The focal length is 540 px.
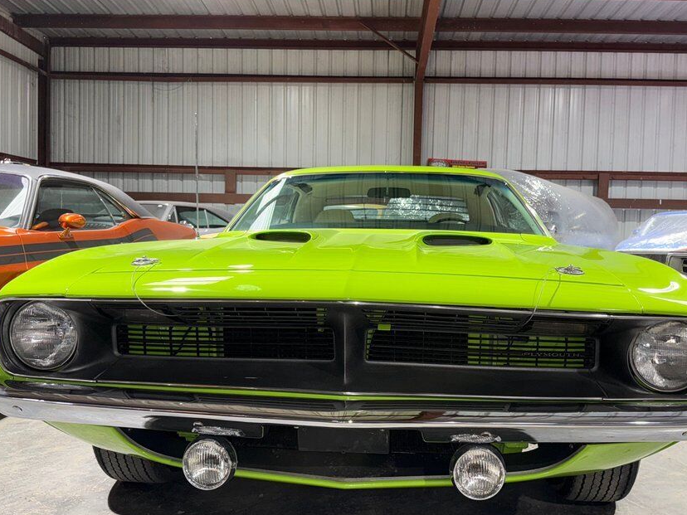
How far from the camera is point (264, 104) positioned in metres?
11.6

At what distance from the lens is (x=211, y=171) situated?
11627 mm

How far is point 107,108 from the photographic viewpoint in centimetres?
1205

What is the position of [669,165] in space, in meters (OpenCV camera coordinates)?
(6.91, -1.95, 10.86)

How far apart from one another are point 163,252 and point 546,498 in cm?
159

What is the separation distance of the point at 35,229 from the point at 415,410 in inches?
115

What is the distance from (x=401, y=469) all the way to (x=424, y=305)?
1.42 feet

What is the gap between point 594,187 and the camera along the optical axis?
11031mm

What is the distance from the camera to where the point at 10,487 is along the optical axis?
212 centimetres

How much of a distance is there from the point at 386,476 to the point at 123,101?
12.4 metres

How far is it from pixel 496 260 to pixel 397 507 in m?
0.99

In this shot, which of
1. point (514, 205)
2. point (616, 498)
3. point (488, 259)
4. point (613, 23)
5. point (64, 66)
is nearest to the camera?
point (488, 259)

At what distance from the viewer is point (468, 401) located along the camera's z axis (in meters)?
1.29

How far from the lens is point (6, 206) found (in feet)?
11.1

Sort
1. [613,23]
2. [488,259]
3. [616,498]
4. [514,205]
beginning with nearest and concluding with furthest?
[488,259] < [616,498] < [514,205] < [613,23]

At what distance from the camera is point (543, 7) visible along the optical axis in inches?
379

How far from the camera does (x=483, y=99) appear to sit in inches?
439

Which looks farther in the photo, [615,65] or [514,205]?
[615,65]

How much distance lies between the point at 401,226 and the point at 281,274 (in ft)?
3.46

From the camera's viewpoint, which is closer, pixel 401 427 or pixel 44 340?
pixel 401 427

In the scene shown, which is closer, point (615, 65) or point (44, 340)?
point (44, 340)

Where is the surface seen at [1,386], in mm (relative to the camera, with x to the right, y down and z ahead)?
(-922, 348, 1519)

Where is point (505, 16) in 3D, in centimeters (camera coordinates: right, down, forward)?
(313, -465, 1010)
